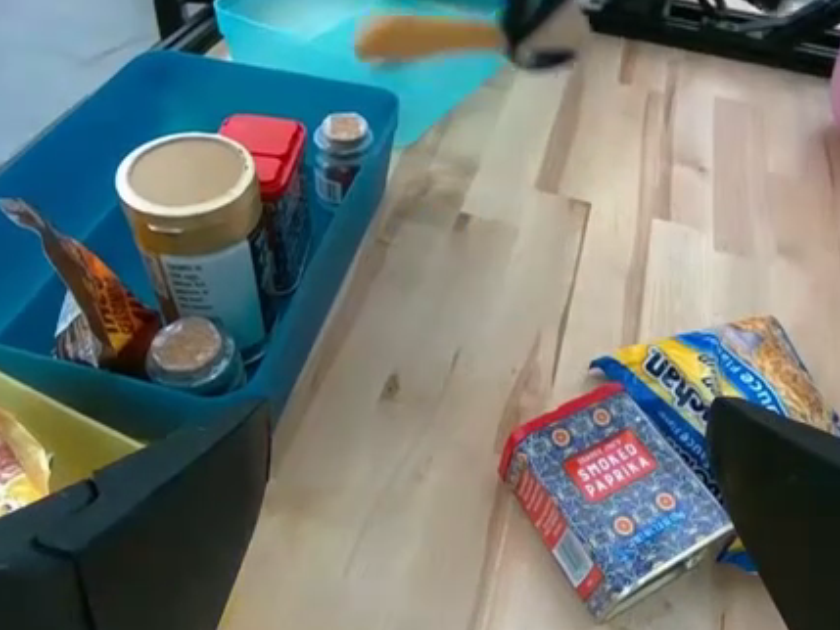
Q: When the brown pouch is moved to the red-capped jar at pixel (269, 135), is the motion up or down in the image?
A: Up
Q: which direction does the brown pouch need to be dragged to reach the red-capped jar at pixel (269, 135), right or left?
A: Right
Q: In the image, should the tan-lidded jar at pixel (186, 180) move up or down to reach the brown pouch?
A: Down
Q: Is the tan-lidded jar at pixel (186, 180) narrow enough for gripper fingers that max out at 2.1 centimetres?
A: No
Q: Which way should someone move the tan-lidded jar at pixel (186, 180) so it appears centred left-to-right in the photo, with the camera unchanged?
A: Right
